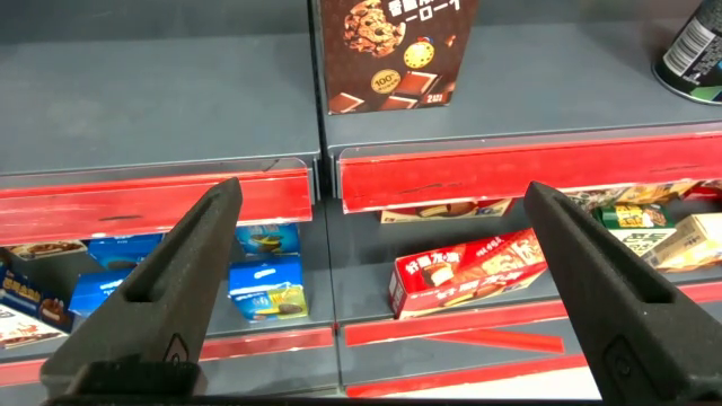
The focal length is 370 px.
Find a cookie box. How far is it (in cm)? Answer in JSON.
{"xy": [264, 281], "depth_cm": 51.5}
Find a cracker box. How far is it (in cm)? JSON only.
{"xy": [452, 275], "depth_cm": 55.1}
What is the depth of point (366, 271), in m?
0.669
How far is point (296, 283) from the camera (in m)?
0.517
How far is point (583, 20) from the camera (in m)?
0.361
